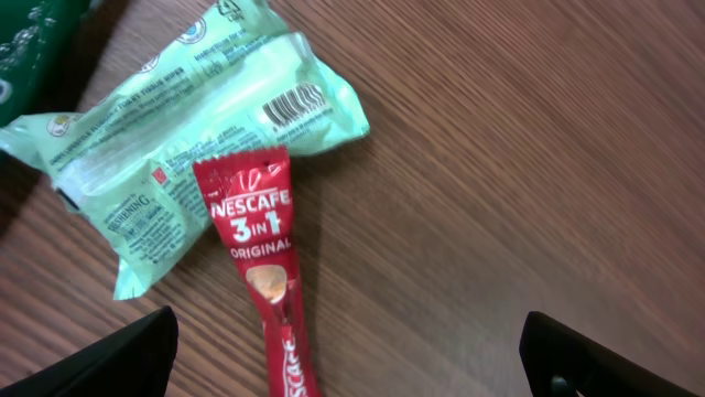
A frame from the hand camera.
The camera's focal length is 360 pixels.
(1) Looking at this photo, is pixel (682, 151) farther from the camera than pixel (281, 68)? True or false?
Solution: true
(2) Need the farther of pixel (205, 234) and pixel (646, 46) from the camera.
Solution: pixel (646, 46)
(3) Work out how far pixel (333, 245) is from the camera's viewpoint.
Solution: 0.18 m
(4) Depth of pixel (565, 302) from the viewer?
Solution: 0.20 m
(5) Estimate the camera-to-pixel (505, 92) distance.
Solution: 0.19 m
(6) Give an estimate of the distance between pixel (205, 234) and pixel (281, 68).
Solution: 0.08 m
